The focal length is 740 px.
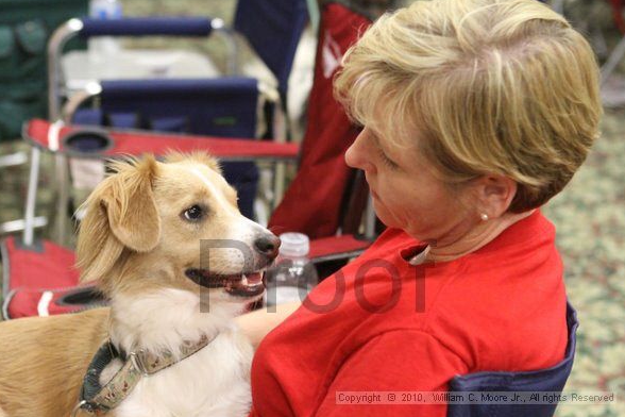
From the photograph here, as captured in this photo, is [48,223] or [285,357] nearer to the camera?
[285,357]

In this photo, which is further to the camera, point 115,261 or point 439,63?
point 115,261

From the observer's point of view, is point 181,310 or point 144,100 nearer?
point 181,310

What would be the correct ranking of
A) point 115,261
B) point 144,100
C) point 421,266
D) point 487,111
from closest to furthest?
point 487,111 < point 421,266 < point 115,261 < point 144,100

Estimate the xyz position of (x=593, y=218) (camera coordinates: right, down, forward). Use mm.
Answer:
(1186, 43, 3133)

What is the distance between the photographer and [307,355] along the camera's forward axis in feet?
3.34

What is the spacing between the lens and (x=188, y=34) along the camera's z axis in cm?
258

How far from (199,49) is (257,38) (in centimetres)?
214

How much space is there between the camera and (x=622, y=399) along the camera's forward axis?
7.02ft

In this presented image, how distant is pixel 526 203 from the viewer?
92 centimetres

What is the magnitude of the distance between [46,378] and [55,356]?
4cm

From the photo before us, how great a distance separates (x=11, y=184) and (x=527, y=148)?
2.73 meters

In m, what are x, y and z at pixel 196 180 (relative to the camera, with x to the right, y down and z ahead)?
(-0.21, -0.05, 1.36)

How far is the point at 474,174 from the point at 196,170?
662 millimetres

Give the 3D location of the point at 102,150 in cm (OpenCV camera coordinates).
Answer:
(-54, -15, 191)

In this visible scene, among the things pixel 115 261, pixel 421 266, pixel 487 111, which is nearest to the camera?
pixel 487 111

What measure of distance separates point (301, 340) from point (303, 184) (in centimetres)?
98

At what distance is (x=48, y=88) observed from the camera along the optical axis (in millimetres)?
2655

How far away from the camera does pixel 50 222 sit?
102 inches

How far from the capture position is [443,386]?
0.84 m

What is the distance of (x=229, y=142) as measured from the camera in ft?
6.73

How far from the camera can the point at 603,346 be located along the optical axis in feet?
7.76

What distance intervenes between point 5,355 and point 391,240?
0.75 metres
